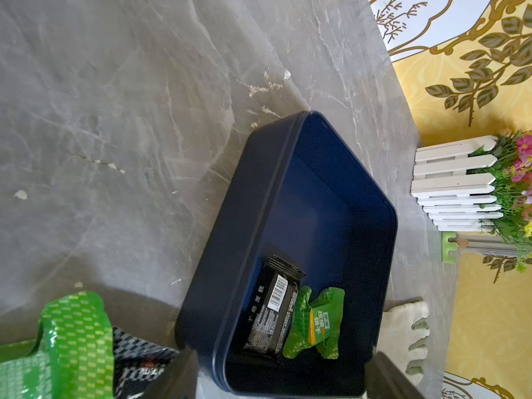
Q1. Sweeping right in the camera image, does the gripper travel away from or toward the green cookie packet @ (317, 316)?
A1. toward

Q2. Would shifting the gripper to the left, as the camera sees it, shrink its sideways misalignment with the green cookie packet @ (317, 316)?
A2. no

